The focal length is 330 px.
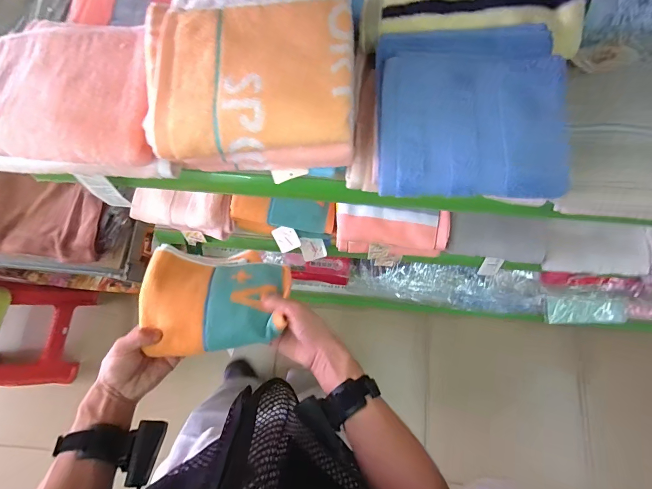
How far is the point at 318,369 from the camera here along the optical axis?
0.443m

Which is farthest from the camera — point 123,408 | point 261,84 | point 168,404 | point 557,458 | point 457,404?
point 457,404

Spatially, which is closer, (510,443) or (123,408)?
(123,408)

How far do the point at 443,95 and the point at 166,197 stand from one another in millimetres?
522

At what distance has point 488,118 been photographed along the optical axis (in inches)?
12.56

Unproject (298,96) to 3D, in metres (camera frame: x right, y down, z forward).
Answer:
(-0.025, -0.132, 0.297)

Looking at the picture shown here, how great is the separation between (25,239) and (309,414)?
626mm

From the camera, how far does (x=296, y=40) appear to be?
1.012 feet

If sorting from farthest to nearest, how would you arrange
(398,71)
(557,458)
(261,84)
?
1. (557,458)
2. (398,71)
3. (261,84)

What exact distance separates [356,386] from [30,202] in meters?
0.724

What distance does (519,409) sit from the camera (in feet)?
5.499

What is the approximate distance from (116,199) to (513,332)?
1897mm

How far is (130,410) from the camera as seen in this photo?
42.9 cm

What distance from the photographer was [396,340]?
4.484 ft

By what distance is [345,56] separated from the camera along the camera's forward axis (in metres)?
0.314

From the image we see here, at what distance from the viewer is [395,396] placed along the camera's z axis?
1.349 meters

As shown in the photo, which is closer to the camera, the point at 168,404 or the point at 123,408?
the point at 123,408

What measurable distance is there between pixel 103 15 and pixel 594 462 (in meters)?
1.845

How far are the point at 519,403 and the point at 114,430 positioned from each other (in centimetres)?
185.5

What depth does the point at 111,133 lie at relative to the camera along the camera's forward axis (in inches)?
12.47

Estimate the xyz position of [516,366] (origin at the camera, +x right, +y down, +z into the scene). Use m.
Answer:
(0.976, 0.628, 1.713)

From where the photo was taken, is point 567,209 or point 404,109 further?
point 567,209

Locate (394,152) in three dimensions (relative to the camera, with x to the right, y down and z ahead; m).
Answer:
(0.065, -0.088, 0.321)
